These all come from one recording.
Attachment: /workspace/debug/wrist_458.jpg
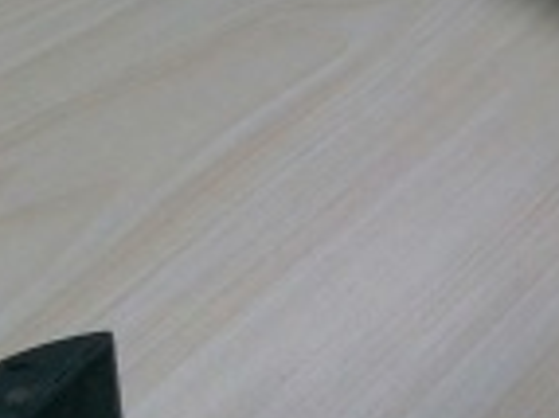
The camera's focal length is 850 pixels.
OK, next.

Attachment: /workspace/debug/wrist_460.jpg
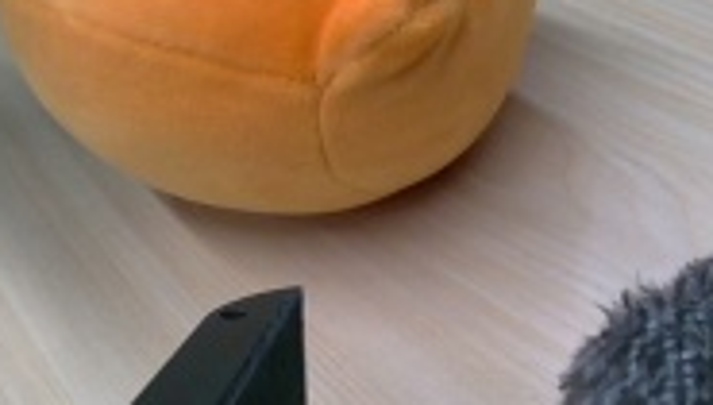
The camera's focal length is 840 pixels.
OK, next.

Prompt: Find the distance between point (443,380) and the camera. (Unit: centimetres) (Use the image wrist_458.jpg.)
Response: 15.0

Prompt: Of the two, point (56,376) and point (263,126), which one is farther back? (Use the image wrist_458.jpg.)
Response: point (263,126)

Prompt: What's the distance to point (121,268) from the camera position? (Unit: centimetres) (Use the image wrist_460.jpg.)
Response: 25.3

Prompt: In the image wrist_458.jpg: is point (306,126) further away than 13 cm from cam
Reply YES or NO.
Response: YES

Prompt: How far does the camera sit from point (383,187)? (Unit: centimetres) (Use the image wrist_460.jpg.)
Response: 21.1

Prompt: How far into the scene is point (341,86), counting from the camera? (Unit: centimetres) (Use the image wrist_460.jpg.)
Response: 18.1

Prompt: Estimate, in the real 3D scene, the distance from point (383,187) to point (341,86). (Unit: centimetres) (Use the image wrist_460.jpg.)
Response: 3.8

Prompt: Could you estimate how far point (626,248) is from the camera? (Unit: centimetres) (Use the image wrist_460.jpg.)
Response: 20.4

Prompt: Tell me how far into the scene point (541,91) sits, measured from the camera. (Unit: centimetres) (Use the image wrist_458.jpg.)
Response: 20.6

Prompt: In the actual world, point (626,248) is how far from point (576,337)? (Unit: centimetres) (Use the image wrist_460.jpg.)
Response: 3.0

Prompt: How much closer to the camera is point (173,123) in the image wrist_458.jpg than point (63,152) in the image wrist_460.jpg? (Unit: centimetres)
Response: 9.5

